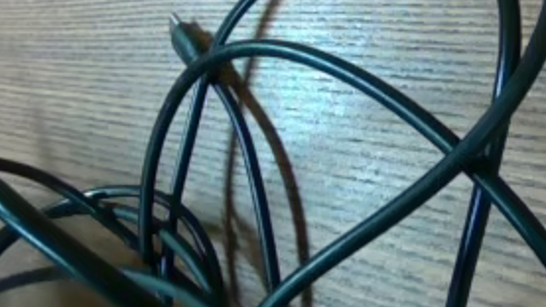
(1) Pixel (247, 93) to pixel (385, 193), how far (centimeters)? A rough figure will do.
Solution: 5
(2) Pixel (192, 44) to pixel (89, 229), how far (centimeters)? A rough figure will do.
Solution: 7
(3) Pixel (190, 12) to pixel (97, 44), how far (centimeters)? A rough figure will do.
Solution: 5
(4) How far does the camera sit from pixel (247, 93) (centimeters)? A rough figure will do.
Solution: 18
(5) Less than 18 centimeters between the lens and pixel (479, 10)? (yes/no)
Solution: yes
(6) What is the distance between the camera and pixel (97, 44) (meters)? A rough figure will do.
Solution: 0.23
